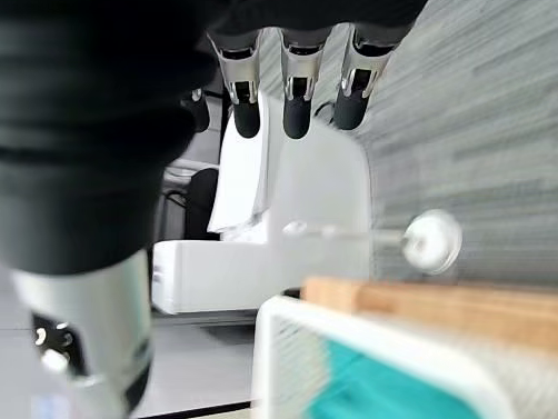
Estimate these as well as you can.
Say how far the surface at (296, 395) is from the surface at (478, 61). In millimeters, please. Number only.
886
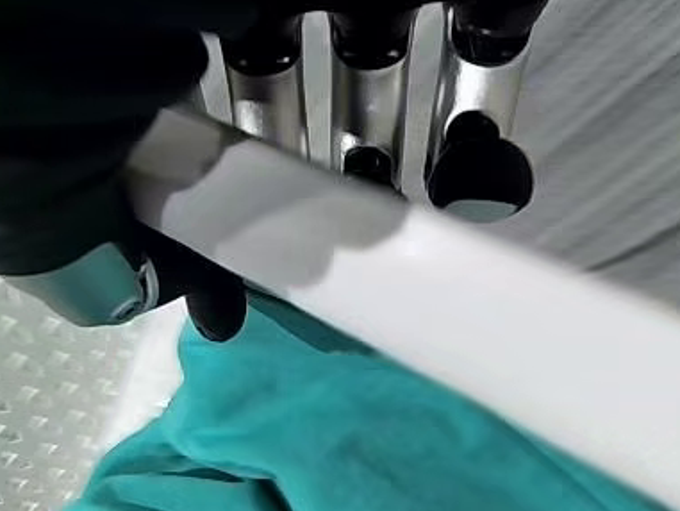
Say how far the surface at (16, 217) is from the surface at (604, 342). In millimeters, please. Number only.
78
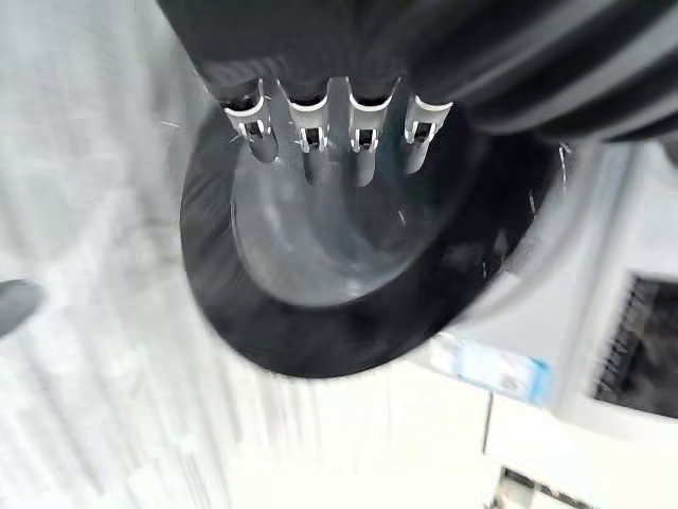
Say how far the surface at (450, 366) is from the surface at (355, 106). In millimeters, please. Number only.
366
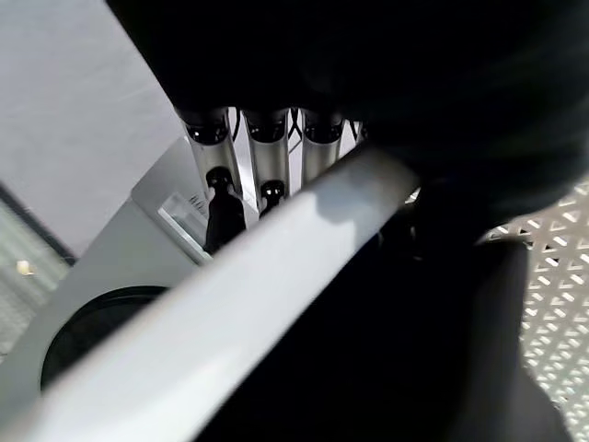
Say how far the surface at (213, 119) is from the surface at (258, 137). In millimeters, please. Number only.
30
